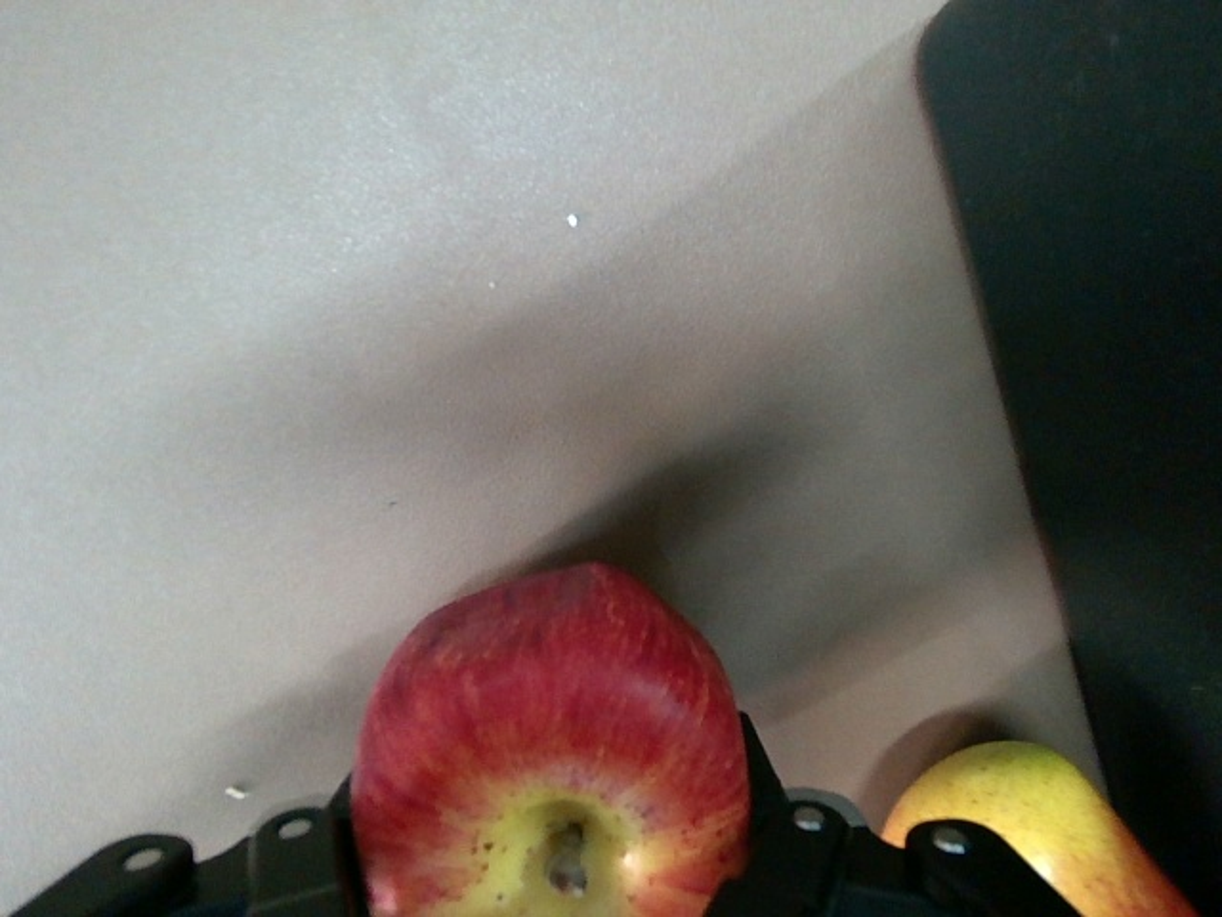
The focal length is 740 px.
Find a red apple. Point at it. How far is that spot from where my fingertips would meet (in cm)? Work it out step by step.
Where the fingertips would meet: at (570, 746), depth ≈ 16.4 cm
Red apple: at (548, 765), depth ≈ 10.6 cm
Ahead = object depth - fingertip depth = 10.6 - 16.4 = -5.8 cm
Right of the fingertips ≈ 0.1 cm
Down from the fingertips ≈ -2.0 cm
Distance = sqrt(ahead^2 + right^2 + down^2) = sqrt((-5.8)^2 + 0.1^2 + (-2.0)^2) = 6.1 cm
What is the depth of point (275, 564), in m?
0.15
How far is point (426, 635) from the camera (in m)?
0.12
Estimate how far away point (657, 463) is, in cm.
15.8
